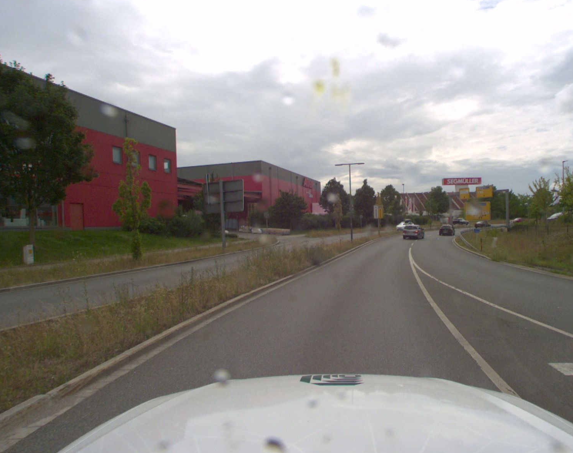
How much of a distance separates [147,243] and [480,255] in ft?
76.9

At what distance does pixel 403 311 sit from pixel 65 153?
796 inches

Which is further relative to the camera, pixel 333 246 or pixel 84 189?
pixel 84 189

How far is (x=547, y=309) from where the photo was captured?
7182 millimetres

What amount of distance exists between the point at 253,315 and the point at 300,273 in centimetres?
643

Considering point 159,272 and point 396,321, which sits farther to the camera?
point 159,272

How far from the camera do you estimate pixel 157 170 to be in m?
40.0

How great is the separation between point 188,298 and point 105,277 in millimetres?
8013

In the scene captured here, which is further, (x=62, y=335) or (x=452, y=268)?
(x=452, y=268)

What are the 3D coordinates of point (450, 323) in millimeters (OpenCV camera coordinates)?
(2827, 1638, 6107)

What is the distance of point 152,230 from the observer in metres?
33.1

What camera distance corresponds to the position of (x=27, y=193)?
21972 millimetres

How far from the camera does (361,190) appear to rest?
75.8 metres

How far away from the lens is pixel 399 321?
6.36 metres

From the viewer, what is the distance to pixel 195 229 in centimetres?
3506

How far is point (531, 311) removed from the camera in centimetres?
702

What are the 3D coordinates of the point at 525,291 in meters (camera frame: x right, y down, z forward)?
(6.56, 1.75, 9.53)

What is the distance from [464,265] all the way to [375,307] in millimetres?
11627

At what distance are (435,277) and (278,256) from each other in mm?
6675

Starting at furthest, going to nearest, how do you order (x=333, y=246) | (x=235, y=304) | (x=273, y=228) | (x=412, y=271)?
1. (x=273, y=228)
2. (x=333, y=246)
3. (x=412, y=271)
4. (x=235, y=304)

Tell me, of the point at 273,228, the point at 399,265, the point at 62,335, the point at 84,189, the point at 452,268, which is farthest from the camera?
the point at 273,228

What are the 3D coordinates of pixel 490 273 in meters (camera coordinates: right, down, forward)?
(8.19, 1.84, 14.08)

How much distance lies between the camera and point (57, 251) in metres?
22.8
